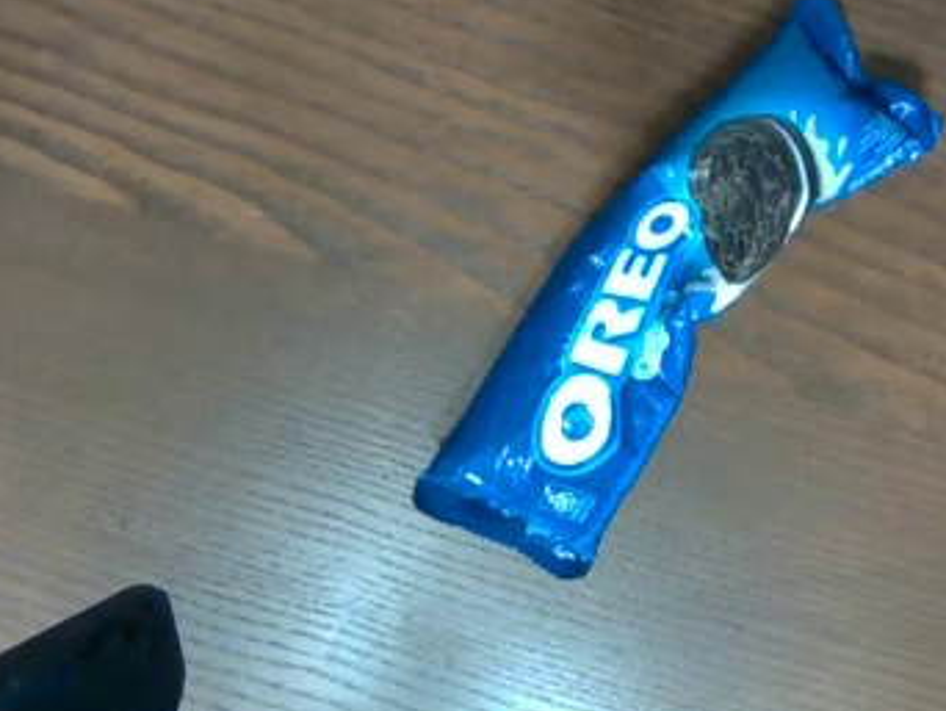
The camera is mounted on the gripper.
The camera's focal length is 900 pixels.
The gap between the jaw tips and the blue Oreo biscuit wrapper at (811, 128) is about 20 cm.
